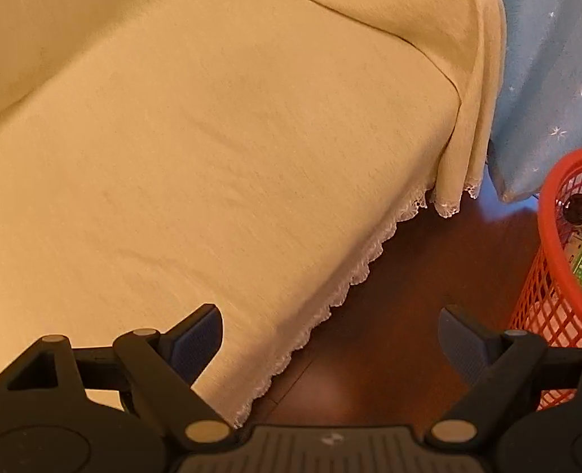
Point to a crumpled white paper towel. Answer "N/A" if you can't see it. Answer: N/A
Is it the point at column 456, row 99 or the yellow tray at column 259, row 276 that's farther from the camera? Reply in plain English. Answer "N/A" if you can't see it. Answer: N/A
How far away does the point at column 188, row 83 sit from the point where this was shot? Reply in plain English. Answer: 0.482 metres, roughly.
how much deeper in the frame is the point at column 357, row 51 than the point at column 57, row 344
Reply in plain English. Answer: by 0.432 metres
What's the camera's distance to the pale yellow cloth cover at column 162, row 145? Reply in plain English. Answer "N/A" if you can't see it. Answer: Estimated at 0.439 metres.
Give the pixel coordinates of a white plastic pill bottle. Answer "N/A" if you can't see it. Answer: N/A
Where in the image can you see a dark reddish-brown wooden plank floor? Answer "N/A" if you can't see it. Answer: column 388, row 302
